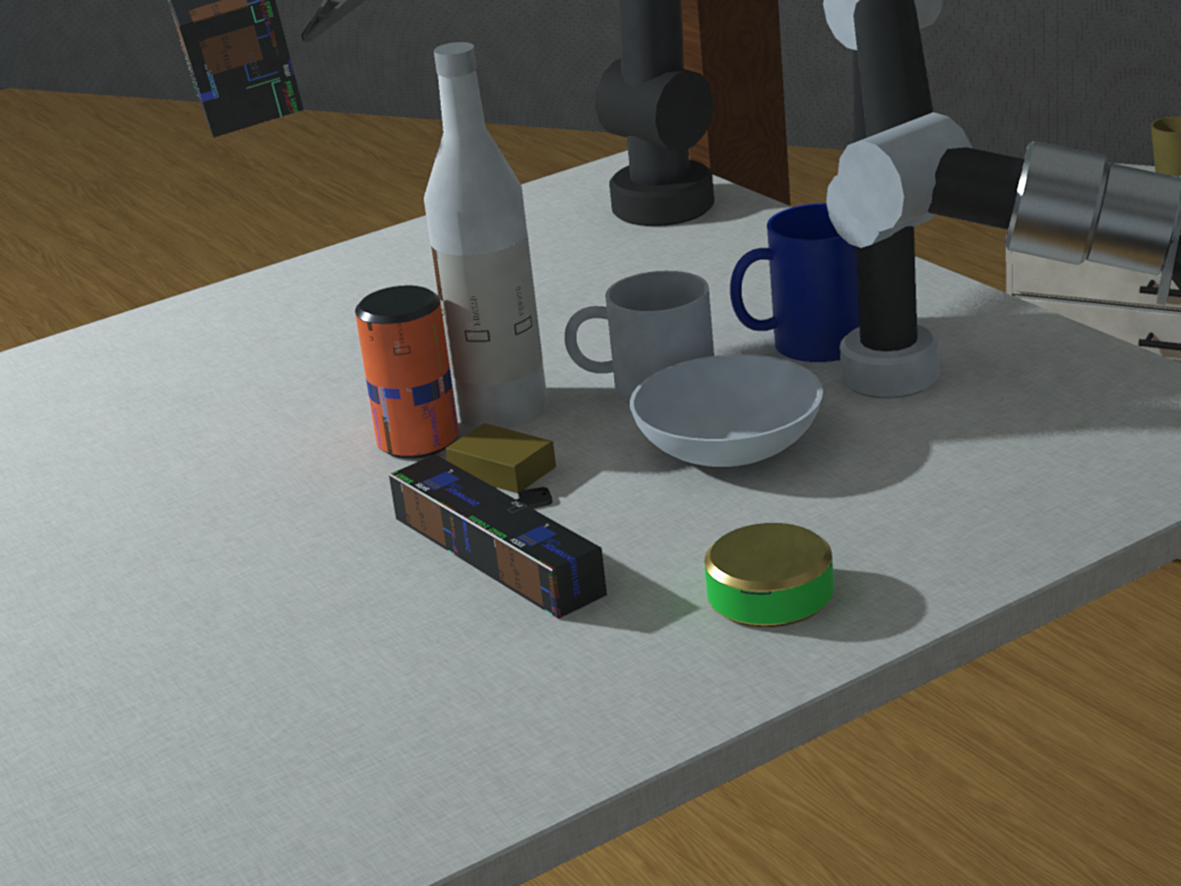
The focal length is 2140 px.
1. What is the distance between the camera and the spot at pixel (684, 129)? Reply in plain English.
Relative to the camera, the spot at pixel (684, 129) sits at a depth of 2.0 meters.
2. If you measured straight from the spot at pixel (558, 233) to the bowl @ (726, 408) with a ruler, what would you get? Reply in plain English.
The real-world distance between the spot at pixel (558, 233) and the bowl @ (726, 408) is approximately 0.4 meters.
3. Is the bottle @ (482, 260) out past 0.9 meters from the camera? Yes or no?
yes
4. Estimate depth: the spot at pixel (355, 702). Reply in plain English.
The distance from the camera to the spot at pixel (355, 702) is 1.4 meters.
5. how much further is the bowl @ (726, 408) than the spot at pixel (881, 192) from the cam
Reply in plain English.
Depth-wise, the bowl @ (726, 408) exceeds the spot at pixel (881, 192) by 0.3 meters.
6. In terms of depth, which comes first from the camera: the spot at pixel (558, 233) or the spot at pixel (702, 398)? Reply in plain English.
In the comparison between the spot at pixel (558, 233) and the spot at pixel (702, 398), the closer to the camera is the spot at pixel (702, 398).
7. closest to cam between the spot at pixel (930, 318) and the spot at pixel (766, 437)? Reply in plain English.
Comparing the spot at pixel (930, 318) and the spot at pixel (766, 437), the smaller distance from the camera belongs to the spot at pixel (766, 437).
8. what is distance of the can @ (407, 371) to the camera
Reply in plain English.
The depth of the can @ (407, 371) is 1.6 meters.
